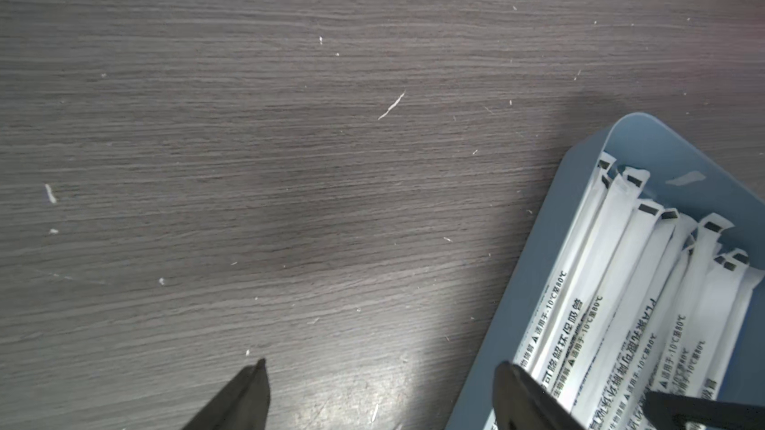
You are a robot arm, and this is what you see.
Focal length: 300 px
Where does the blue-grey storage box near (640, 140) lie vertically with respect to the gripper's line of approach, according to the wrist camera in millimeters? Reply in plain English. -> Moving 41 mm up aligns it.
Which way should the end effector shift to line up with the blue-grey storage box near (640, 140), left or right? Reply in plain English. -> The answer is right.
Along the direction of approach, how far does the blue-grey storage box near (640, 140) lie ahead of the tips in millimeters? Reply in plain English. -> Approximately 126 mm.
